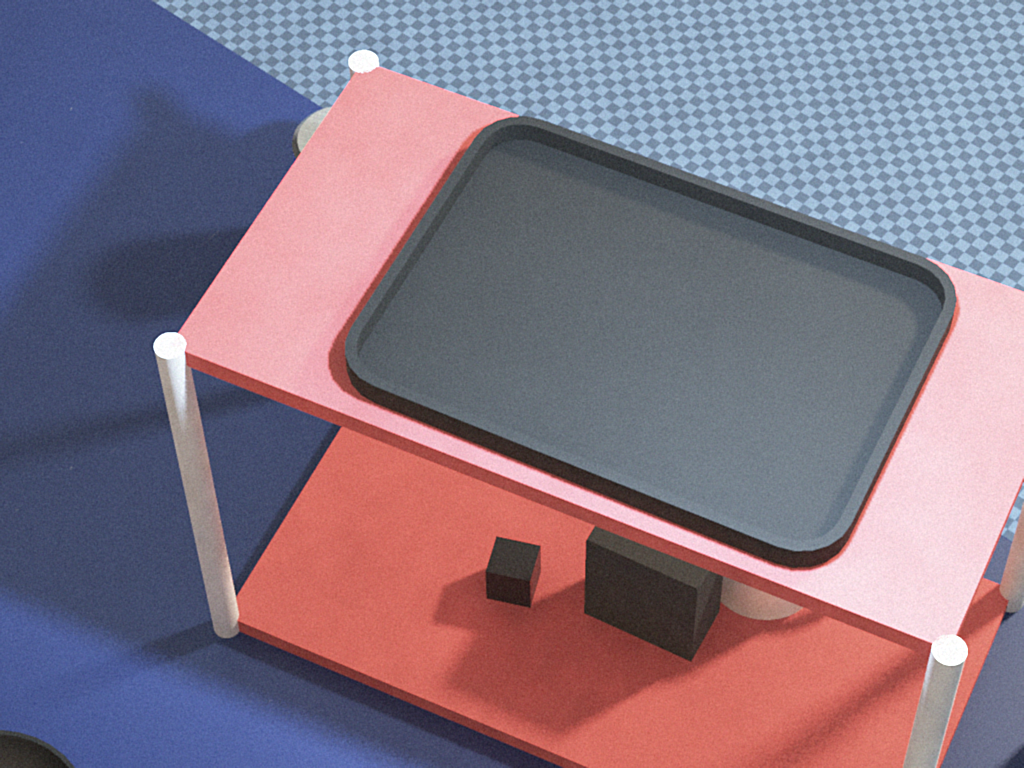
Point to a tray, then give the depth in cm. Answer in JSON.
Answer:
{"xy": [655, 338], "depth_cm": 139.1}

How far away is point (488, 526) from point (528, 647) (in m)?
0.09

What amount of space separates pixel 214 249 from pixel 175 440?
38.6cm

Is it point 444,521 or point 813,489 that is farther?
point 444,521

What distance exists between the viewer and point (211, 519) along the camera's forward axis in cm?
152.8

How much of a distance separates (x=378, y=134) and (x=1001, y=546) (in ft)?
1.67

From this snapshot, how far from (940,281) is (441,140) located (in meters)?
0.30

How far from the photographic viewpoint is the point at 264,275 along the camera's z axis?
142.3 cm

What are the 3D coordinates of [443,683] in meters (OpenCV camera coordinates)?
(-0.043, 0.188, 1.604)

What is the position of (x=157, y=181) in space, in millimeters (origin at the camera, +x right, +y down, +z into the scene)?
(-259, -148, 1862)

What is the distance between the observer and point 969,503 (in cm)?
133.1

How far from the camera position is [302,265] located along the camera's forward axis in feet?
4.68

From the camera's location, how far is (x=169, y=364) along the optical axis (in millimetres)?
1396

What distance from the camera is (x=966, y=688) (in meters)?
1.60

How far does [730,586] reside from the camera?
1611 mm

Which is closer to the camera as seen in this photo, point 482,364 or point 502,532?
point 482,364

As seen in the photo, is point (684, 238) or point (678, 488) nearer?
point (678, 488)

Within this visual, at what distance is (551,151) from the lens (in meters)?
1.47
